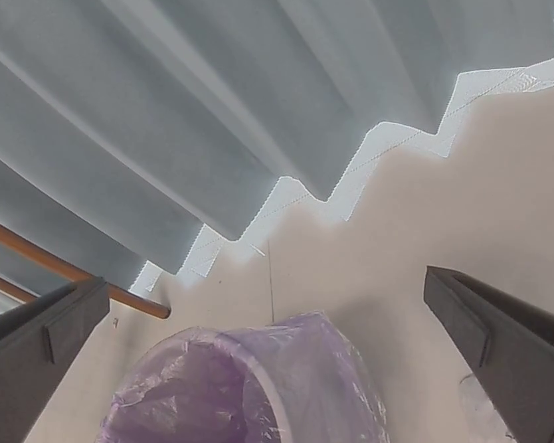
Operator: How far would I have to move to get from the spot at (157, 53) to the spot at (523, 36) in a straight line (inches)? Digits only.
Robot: 22.4
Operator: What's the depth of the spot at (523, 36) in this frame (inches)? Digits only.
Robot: 16.1
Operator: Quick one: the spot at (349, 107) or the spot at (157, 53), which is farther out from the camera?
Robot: spot at (349, 107)
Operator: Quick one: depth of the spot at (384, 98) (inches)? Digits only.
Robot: 20.3
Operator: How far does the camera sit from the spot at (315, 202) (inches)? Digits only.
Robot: 24.9
